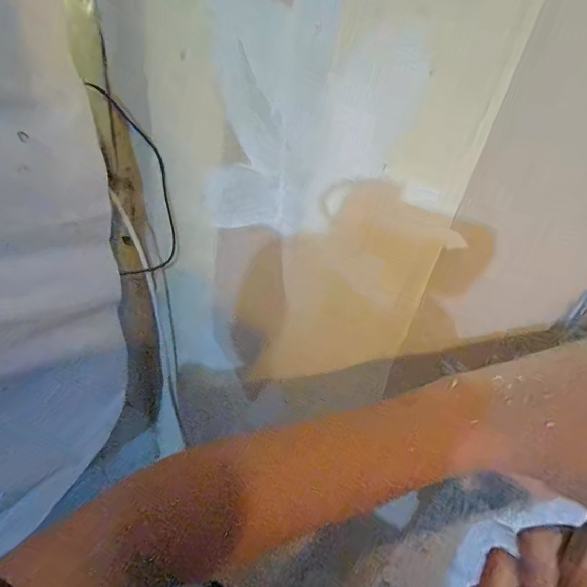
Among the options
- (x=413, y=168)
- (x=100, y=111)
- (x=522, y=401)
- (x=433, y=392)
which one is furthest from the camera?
(x=100, y=111)

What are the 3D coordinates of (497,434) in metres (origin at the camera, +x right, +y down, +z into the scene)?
(0.101, 0.070, 0.190)

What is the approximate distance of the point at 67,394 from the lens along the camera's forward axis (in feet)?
1.258

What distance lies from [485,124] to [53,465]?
51.6 cm

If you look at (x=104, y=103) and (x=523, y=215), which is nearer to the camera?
(x=523, y=215)

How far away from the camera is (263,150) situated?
0.309 metres

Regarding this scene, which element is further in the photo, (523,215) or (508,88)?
(523,215)

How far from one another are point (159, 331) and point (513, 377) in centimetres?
40.5

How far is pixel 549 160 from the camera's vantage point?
0.220 m

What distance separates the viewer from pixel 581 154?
0.213 metres

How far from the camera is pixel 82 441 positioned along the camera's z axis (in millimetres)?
424

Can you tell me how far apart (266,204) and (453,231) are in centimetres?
15.9

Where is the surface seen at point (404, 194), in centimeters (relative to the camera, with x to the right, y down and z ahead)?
(7.8, -7.1, 26.4)

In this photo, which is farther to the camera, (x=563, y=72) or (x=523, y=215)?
(x=523, y=215)

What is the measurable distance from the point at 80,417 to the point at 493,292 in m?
0.431

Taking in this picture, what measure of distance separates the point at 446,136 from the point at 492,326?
0.437ft

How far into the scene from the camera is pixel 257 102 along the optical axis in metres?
0.296

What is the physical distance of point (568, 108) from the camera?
0.206m

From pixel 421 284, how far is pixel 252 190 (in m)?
0.168

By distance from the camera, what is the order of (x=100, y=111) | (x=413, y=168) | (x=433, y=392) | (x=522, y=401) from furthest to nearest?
1. (x=100, y=111)
2. (x=413, y=168)
3. (x=433, y=392)
4. (x=522, y=401)

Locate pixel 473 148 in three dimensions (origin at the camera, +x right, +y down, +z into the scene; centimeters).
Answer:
(11.0, -9.0, 22.9)

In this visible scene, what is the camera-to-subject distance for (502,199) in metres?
0.238

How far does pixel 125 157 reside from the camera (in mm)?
402
